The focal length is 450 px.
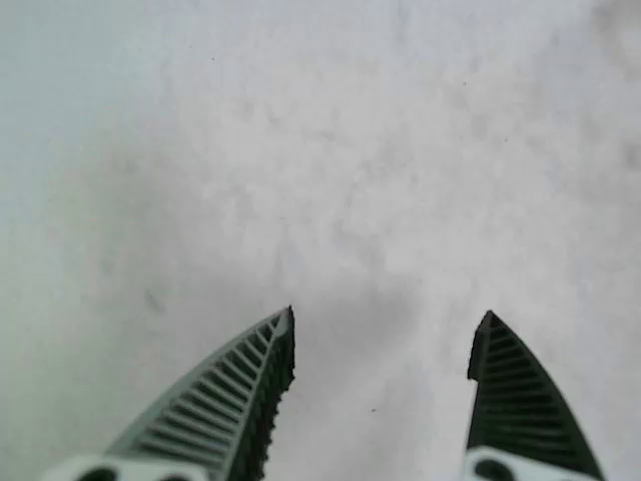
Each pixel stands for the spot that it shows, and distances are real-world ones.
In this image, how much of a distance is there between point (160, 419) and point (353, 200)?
0.339ft

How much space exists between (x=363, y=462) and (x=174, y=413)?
8.7 cm

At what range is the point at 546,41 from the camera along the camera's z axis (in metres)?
0.159

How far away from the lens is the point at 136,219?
18.7 cm

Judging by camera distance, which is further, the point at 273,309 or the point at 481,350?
the point at 273,309

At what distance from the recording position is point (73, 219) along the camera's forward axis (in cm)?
19.4

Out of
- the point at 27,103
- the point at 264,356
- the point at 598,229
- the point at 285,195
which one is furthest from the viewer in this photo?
the point at 27,103

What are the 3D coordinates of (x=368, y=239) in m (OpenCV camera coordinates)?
(0.017, 0.000, 0.163)

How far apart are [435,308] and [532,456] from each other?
78 mm

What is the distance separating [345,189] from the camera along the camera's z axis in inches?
6.62

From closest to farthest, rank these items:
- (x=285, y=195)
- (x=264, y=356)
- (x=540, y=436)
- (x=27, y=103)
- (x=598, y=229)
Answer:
(x=540, y=436) → (x=264, y=356) → (x=598, y=229) → (x=285, y=195) → (x=27, y=103)

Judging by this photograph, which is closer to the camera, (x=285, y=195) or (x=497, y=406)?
(x=497, y=406)

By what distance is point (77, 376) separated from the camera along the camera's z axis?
0.182 meters

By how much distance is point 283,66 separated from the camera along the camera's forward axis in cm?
18.2

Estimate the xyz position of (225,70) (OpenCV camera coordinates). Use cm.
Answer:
(-4.0, -7.0, 18.8)

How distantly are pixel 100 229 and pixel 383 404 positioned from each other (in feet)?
0.438

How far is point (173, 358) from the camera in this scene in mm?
174

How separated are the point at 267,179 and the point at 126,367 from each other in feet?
0.301

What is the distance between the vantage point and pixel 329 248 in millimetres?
166

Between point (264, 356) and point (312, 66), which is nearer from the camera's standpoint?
point (264, 356)

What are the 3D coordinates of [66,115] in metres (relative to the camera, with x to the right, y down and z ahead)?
(-0.114, -0.056, 0.204)

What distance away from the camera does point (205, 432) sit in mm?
84

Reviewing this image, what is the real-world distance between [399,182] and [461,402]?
77 millimetres
